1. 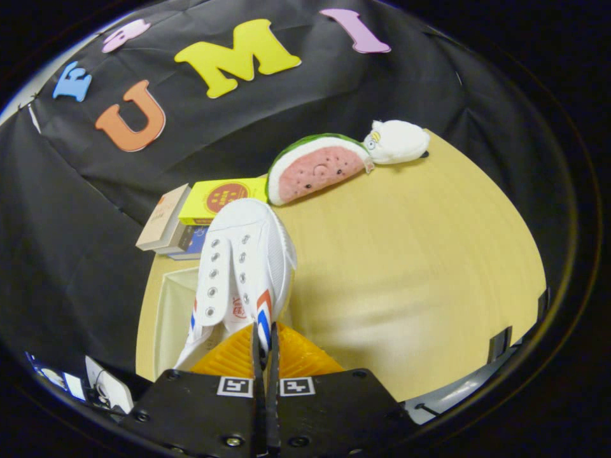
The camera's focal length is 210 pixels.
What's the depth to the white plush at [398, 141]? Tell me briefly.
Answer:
Depth: 44.6 cm.
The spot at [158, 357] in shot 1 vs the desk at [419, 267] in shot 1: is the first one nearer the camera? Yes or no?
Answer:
Yes
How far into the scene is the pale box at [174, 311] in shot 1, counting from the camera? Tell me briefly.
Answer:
Roughly 29.0 cm.
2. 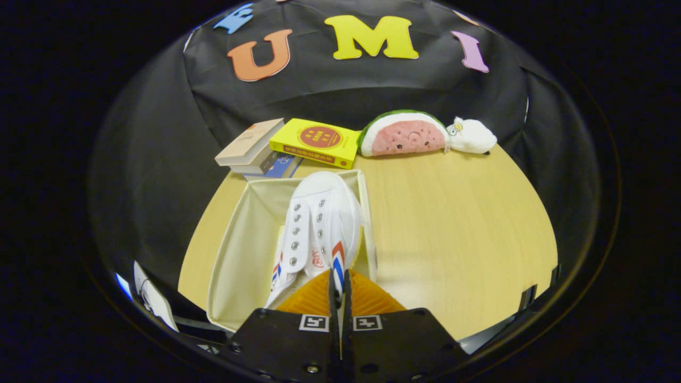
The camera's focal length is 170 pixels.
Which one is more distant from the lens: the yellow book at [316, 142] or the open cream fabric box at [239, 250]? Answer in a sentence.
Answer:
My answer is the yellow book.
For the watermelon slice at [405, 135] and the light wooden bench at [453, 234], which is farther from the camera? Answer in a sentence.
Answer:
It would be the watermelon slice.
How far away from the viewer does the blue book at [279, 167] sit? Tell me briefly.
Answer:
48.1 cm or so.
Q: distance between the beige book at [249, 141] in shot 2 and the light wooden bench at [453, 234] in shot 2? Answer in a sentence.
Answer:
I'd say 64.9 cm.
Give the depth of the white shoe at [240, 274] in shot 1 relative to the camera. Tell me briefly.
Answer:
Estimated at 14.7 cm.
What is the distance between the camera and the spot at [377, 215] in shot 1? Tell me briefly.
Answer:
44.9 cm, roughly.
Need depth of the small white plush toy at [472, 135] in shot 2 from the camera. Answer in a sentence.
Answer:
It's roughly 41.1 cm from the lens.
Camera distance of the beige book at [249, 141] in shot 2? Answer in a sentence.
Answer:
I'd estimate 48.3 cm.
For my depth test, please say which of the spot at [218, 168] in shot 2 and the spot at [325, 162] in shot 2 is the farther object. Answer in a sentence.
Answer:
That's the spot at [218, 168] in shot 2.
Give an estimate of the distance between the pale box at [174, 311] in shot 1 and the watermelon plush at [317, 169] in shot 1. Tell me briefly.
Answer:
Close to 47.5 cm.
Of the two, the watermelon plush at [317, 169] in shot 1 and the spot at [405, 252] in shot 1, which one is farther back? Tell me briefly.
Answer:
The watermelon plush at [317, 169] in shot 1.
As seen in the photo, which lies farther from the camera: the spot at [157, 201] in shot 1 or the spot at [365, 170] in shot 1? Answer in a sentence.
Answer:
I'd go with the spot at [157, 201] in shot 1.
